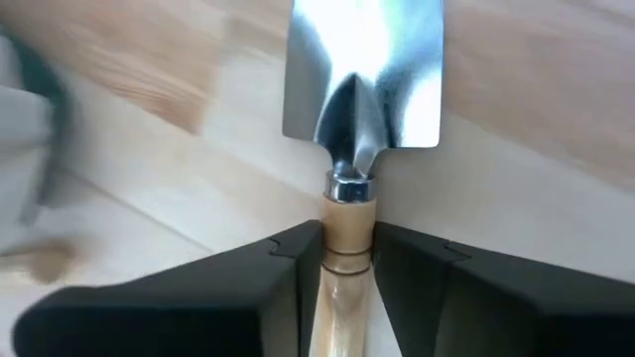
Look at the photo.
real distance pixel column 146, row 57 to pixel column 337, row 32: 2 in
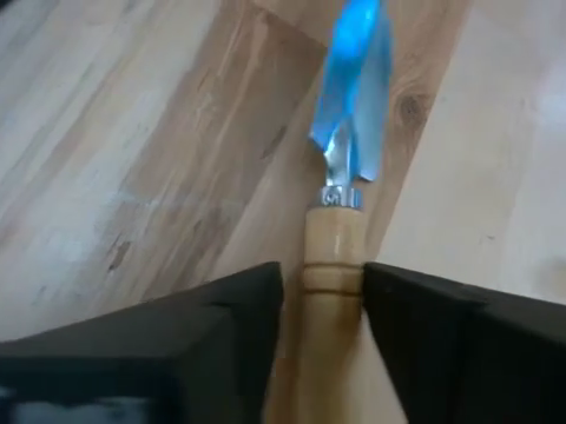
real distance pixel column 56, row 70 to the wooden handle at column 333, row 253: 3 in
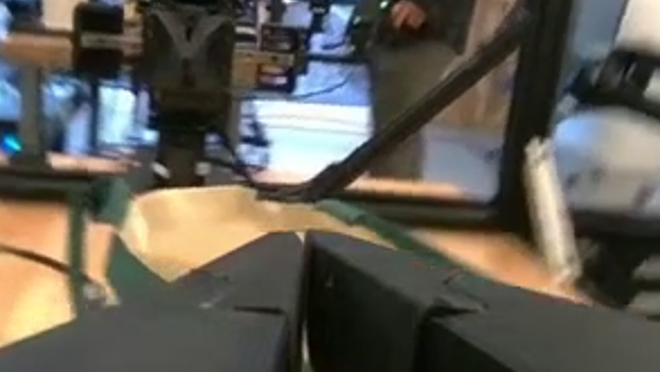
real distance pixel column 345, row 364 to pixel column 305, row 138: 140 in
